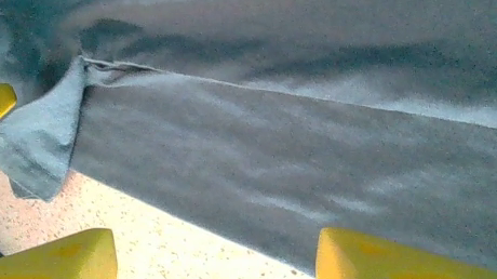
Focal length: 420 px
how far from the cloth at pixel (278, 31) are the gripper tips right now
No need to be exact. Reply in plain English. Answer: I estimate 14 centimetres.
